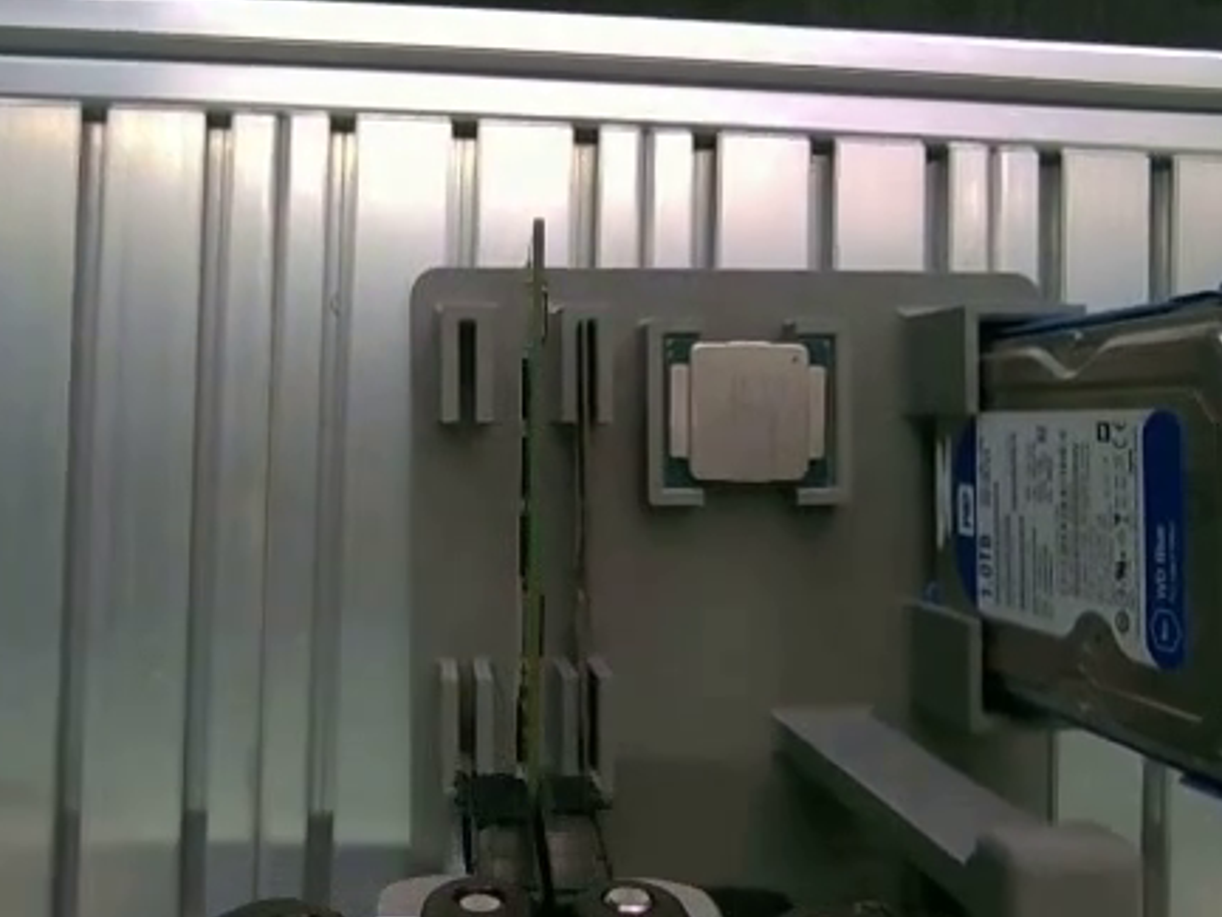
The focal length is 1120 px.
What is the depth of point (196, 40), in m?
0.358
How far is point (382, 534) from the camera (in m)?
0.355
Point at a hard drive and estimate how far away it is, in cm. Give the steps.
Location: (1164, 543)
Edge pixels: (1159, 308), (1159, 757)
Size in the image = 757 - 308 = 449 px
True size: about 10.3 cm
Depth = focal length * true size / size in the image = 1120 * 10.3 / 449 = 25.7 cm
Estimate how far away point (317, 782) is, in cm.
35.2
